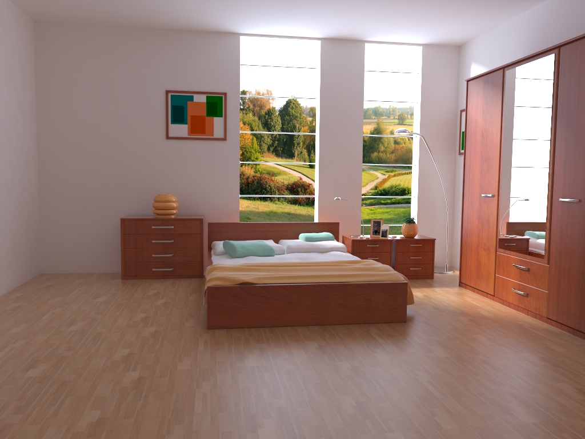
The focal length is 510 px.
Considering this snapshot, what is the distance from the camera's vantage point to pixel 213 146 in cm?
553

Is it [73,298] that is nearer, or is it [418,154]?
[73,298]

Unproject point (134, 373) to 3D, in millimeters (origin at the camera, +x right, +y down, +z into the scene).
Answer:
(-827, 806, 2652)

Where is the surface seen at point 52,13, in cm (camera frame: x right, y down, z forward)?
(-232, -199, 489)

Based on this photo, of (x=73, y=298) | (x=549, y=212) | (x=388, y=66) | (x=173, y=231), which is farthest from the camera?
(x=388, y=66)

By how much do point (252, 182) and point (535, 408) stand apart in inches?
230

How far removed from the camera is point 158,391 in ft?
7.97

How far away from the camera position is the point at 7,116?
14.7 feet

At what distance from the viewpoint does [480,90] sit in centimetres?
459

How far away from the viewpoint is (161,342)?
3166 mm

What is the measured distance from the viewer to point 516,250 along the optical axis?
4.04 m

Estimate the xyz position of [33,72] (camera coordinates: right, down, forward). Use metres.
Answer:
(-2.63, -1.49, 5.14)

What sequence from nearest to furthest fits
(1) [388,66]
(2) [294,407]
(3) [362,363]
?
(2) [294,407], (3) [362,363], (1) [388,66]

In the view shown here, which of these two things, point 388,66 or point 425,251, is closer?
point 425,251

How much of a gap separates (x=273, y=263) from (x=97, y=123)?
262cm

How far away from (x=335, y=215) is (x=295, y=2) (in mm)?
2343

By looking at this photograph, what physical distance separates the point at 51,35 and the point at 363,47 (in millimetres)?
3307

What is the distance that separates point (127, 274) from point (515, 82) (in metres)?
3.96

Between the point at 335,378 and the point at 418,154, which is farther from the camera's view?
the point at 418,154

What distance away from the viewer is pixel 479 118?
15.1ft

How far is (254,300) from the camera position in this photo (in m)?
3.48

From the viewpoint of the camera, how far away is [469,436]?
2.03 m

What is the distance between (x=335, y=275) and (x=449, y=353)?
3.29ft
